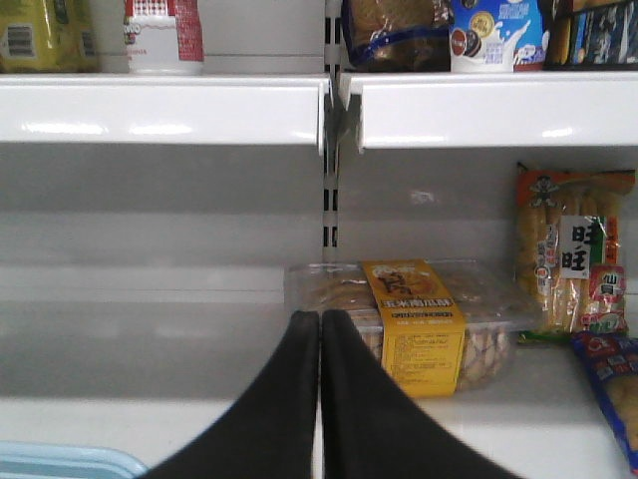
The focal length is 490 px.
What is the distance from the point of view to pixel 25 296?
26.82 inches

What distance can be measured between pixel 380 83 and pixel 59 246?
58.3 cm

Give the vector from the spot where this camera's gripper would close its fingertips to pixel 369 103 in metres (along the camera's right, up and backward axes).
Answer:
(0.023, 0.086, -0.100)

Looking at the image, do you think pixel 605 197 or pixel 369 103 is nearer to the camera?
pixel 369 103

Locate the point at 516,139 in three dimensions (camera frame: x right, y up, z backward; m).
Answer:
(0.089, 0.039, -0.221)

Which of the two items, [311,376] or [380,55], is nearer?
[311,376]

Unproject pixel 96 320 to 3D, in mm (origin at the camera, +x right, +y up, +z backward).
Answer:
(-285, -120, -631)

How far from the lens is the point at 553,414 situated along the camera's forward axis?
452 millimetres

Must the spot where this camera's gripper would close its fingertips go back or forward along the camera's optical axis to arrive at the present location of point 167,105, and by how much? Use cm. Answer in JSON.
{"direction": "forward", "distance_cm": 12.5}

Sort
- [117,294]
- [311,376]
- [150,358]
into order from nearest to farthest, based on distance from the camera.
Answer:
[311,376]
[150,358]
[117,294]

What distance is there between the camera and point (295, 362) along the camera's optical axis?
3.51 inches

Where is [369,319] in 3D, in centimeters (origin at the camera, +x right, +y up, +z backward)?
(4.6, -8.4, -43.9)

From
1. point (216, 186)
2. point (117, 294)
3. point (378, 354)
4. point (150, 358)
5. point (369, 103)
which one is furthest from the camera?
point (117, 294)

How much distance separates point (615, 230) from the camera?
1.806ft

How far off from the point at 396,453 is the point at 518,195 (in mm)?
571

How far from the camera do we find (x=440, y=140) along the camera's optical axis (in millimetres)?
221

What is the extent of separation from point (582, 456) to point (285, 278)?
31.3 cm

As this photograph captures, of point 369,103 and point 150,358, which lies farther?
point 150,358

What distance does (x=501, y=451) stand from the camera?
0.410 m

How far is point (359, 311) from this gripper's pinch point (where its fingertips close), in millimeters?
339

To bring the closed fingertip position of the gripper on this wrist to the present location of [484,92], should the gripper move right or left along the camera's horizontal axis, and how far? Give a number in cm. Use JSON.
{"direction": "right", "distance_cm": 7.5}

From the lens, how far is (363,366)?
3.48 inches

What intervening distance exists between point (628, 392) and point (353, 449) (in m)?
0.469

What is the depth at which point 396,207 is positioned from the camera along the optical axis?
2.038 feet

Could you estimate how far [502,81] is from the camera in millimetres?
221

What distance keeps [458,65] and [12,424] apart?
1.617 feet

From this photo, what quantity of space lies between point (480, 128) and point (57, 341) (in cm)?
55.9
